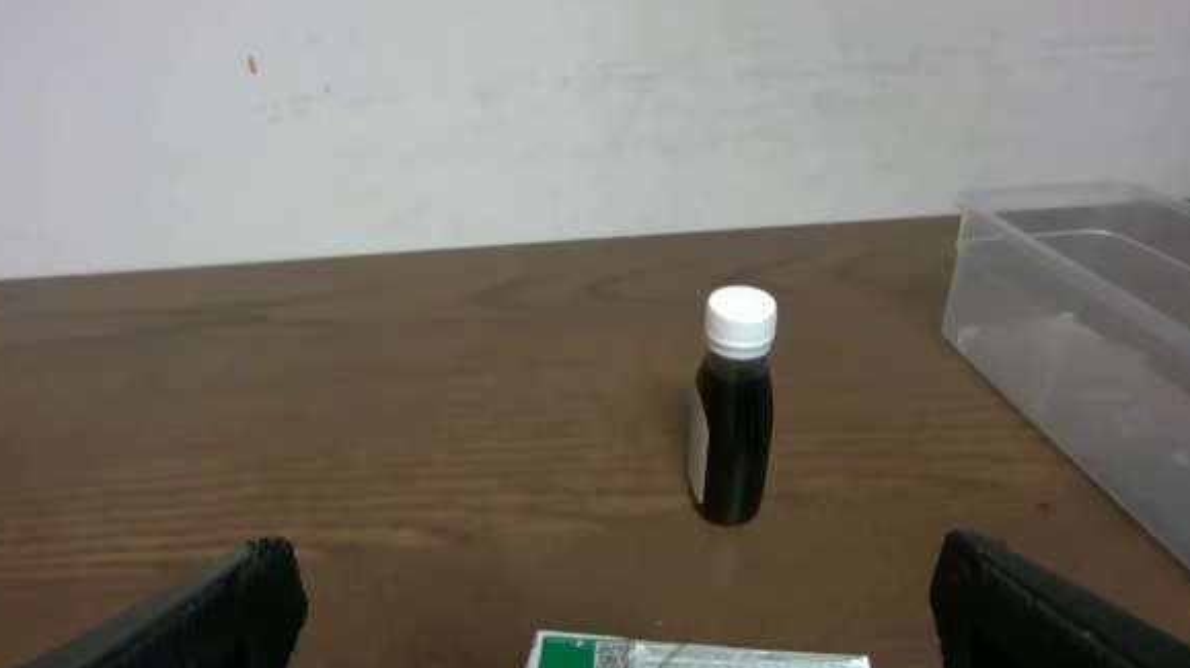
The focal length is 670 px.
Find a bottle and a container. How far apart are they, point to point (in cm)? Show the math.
Bottle: pixel (730, 430), depth ≈ 29.4 cm
Container: pixel (1100, 301), depth ≈ 31.2 cm
Gap in the image plane ≈ 18.8 cm
Depth gap = 31.2 − 29.4 = 1.8 cm
Straight-line distance = √(gap in the image plane² + depth gap²) = √(18.8² + 1.8²) = 18.9 cm
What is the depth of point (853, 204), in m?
0.631
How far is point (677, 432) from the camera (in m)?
0.383
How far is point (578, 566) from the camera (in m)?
0.303
